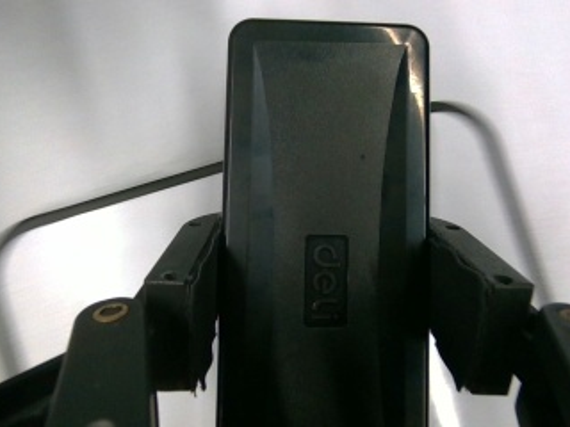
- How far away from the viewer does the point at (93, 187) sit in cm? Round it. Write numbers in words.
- Twelve centimetres
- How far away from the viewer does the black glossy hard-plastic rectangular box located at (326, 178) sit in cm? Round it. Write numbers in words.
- Eight centimetres
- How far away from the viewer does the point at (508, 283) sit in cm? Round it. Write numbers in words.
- Six centimetres
